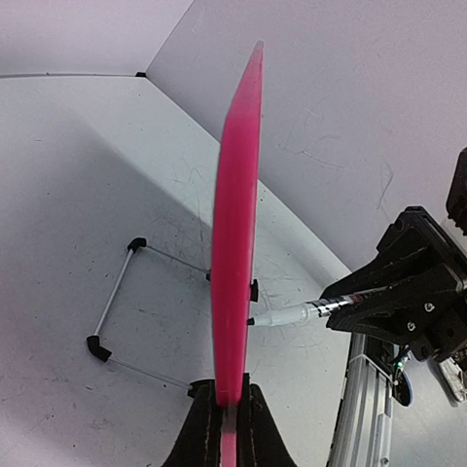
**remaining fingertip advance to the marker in metres?**
The fingertips would draw even with the marker after a forward move of 0.073 metres.

**left or right to line up w/ the marker?**
The lateral correction needed for the marker is to the right.

